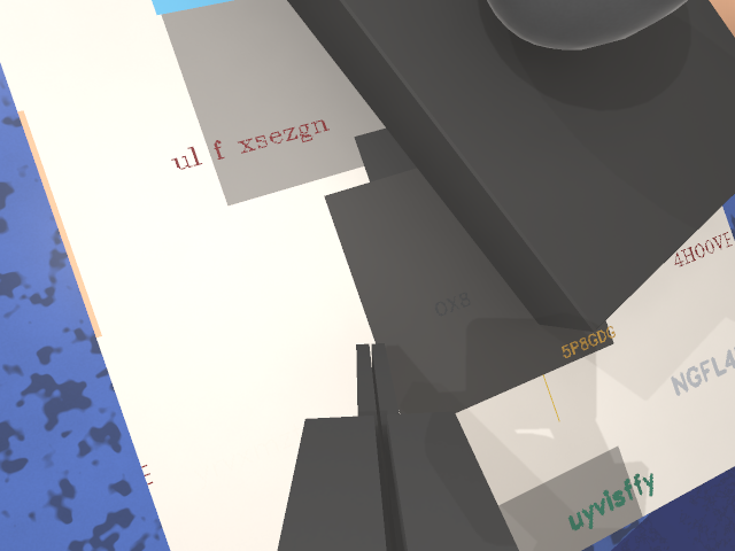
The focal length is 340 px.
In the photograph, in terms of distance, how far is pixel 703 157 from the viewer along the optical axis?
0.406ft

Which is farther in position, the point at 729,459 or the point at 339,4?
the point at 729,459

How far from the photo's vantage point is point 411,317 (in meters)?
0.14

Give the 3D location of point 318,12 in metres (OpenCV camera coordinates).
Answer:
(-0.018, -0.094, 0.121)

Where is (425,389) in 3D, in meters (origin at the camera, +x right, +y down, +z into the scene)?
(0.023, 0.046, 0.134)

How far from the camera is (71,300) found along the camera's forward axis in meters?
0.12

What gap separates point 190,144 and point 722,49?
20.5cm

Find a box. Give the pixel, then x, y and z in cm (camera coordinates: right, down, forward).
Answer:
(551, 138), at (6.3, -4.7, 11.5)

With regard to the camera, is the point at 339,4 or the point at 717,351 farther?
the point at 717,351

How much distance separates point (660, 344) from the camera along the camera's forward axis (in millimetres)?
152

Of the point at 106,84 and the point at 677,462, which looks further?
the point at 677,462

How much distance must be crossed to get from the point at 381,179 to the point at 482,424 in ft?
0.35

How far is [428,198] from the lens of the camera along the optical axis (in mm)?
139

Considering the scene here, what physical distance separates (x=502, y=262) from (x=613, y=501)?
11.5 centimetres

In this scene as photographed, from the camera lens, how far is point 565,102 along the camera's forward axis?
0.381ft

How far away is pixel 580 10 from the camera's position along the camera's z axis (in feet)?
0.27

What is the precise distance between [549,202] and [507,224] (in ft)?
0.05

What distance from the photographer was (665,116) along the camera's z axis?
0.12 metres
